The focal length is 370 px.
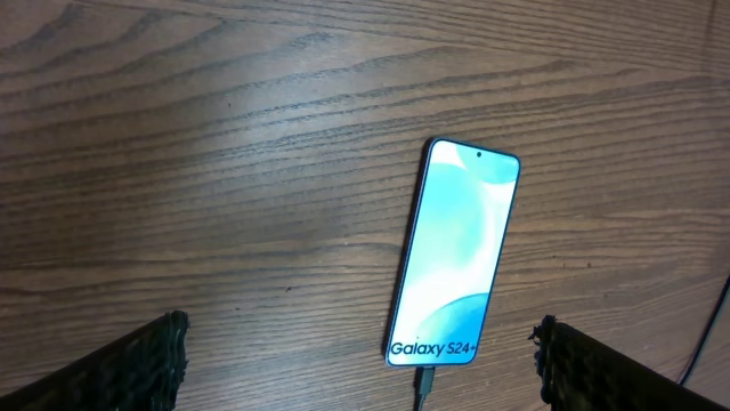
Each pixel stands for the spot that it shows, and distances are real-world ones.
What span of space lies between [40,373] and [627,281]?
0.436m

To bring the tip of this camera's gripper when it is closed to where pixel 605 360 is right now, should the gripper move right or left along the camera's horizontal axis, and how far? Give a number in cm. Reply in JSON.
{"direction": "right", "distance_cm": 4.8}

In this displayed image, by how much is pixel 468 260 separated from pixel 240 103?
0.583ft

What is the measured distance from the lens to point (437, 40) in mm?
231

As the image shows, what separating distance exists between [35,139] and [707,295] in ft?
1.893

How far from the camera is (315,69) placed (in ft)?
0.682

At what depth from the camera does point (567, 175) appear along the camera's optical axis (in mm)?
290

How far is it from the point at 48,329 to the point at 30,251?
0.135 feet

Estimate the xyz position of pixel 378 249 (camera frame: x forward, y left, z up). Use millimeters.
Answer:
(242, -8, -28)

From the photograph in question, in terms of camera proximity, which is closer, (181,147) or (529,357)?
(181,147)

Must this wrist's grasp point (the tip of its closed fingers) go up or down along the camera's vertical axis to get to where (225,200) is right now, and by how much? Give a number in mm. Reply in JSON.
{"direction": "up", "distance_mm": 37}

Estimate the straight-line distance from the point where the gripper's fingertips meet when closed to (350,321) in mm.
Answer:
155

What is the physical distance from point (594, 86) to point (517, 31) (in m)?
0.085

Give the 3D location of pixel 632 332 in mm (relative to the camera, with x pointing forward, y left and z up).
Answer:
(356, -259, -122)

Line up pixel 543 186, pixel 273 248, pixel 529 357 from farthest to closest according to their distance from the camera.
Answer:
pixel 529 357, pixel 543 186, pixel 273 248

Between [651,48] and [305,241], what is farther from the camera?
[651,48]

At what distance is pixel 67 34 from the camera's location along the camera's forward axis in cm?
16.7

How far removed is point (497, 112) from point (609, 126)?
0.370ft

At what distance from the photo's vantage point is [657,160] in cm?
32.4

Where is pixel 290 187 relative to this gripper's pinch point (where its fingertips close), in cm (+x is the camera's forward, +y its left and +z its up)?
(12.0, 4.3, 4.5)

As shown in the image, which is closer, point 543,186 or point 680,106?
point 543,186

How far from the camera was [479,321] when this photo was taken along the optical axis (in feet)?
0.892

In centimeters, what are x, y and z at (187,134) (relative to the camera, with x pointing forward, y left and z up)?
(19.1, 9.2, 3.8)

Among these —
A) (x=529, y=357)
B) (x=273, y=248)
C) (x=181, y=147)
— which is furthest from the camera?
(x=529, y=357)

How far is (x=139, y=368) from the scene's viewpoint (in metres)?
0.076

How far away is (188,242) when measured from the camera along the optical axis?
0.659ft

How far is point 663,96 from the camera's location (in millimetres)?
313
